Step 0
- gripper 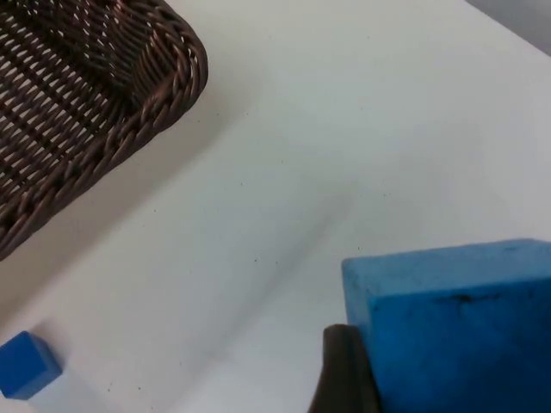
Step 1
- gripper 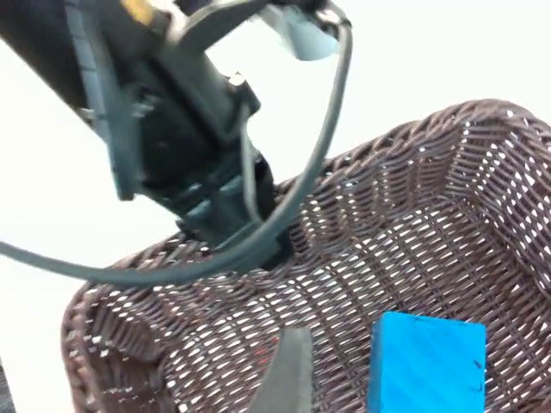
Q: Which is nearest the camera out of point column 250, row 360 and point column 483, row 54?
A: point column 250, row 360
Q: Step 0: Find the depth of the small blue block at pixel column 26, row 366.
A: 312 mm
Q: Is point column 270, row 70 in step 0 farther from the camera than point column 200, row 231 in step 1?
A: yes
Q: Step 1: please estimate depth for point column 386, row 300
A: 390 mm
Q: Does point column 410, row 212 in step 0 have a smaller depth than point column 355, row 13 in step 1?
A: yes
